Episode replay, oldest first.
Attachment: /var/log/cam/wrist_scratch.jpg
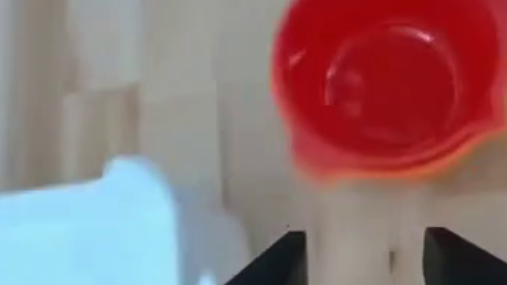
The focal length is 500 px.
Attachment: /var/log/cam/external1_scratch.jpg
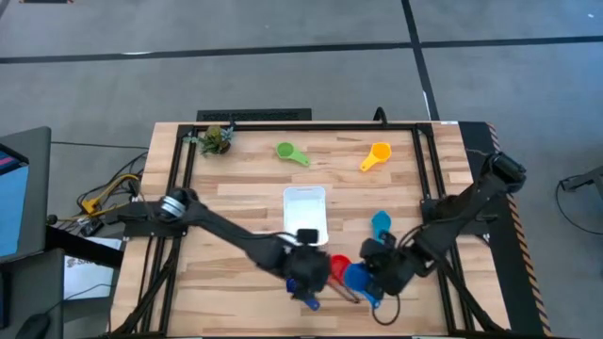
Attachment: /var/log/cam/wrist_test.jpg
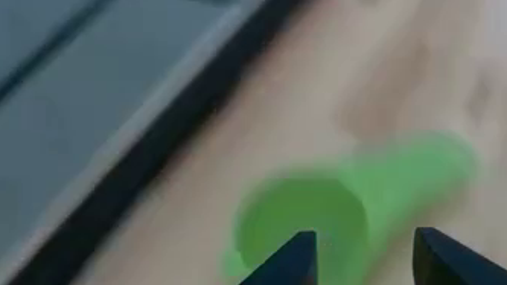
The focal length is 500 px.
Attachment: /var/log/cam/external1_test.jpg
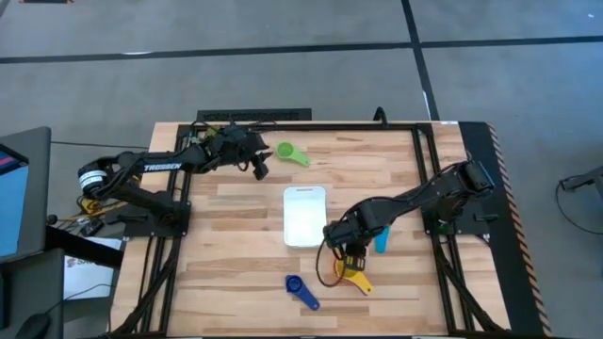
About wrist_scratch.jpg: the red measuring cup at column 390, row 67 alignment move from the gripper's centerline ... 2.2 cm right and 2.1 cm up
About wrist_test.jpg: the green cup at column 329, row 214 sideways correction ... 0.5 cm left
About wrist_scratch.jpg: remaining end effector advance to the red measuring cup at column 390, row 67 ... 12.9 cm
